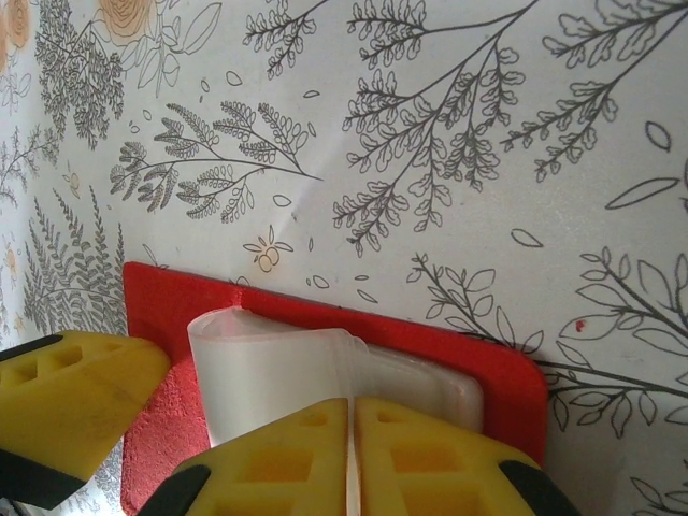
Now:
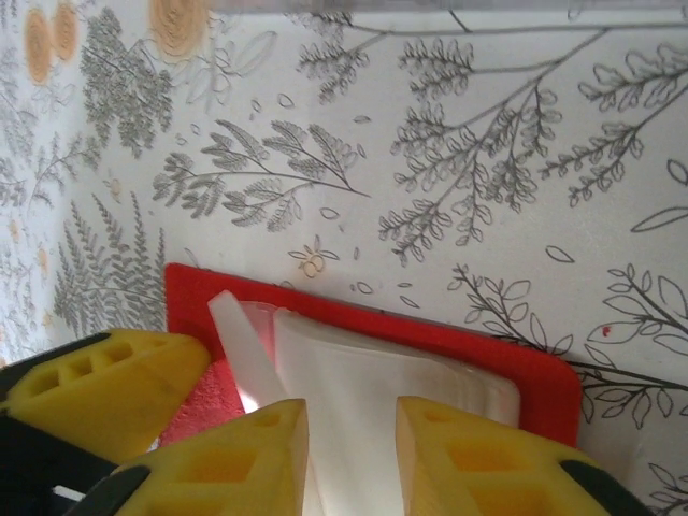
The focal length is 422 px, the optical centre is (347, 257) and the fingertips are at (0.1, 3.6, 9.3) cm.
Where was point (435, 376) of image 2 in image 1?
[393, 377]
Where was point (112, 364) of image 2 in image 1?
[60, 369]
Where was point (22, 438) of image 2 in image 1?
out of view
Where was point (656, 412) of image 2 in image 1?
[638, 418]
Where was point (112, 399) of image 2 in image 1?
[61, 406]
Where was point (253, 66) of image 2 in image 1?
[200, 42]
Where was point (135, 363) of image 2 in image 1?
[86, 368]
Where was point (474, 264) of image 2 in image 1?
[434, 253]
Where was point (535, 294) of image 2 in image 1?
[501, 284]
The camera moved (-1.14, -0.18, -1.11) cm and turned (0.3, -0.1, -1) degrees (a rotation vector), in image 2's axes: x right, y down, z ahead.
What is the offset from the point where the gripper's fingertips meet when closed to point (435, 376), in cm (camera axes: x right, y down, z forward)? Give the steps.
Match in image 1: (393, 377)
Lens distortion: small
Without the rotation = (393, 377) rotated by (-0.3, 0.1, 1) degrees = (392, 380)
Parallax in x = 392 - 435 = -43 px
Pixels from centre = 392 - 347 = 45 px
Depth = (focal length * move right - pixels from centre * move ahead) / parallax = (422 * (-1.14) - 45 * (-1.11)) / (-43) = (-481.08 - (-49.95)) / (-43) = -431.13 / (-43) = 10.0 cm
Right of the camera = (x - centre x) * depth / focal length = (435 - 347) * 10.0 / 422 = 2.1 cm
Down from the camera = (y - centre y) * depth / focal length = (376 - 257) * 10.0 / 422 = 2.8 cm
From the fingertips = (right, down, depth) - fingertips = (2.1, 2.8, 10.0) - (0.1, 3.6, 9.3) = (2.0, -0.8, 0.7) cm
Would closing now pinch that exact spot? maybe
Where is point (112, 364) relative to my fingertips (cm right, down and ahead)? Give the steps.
Match in image 1: (60, 369)
Lens distortion: small
Without the rotation = (60, 369) rotated by (-0.3, 0.1, 1) degrees = (59, 366)
Parallax in x = 59 - 112 = -53 px
Pixels from centre = 59 - 347 = -288 px
Depth = (focal length * move right - pixels from centre * move ahead) / parallax = (422 * (-1.14) - (-288) * (-1.11)) / (-53) = (-481.08 - 319.68) / (-53) = -800.76 / (-53) = 15.1 cm
Right of the camera = (x - centre x) * depth / focal length = (112 - 347) * 15.1 / 422 = -8.4 cm
Down from the camera = (y - centre y) * depth / focal length = (364 - 257) * 15.1 / 422 = 3.8 cm
From the fingertips = (right, down, depth) - fingertips = (-8.4, 3.8, 15.1) - (0.1, 3.6, 9.3) = (-8.5, 0.2, 5.8) cm
Would closing now pinch that exact spot? no
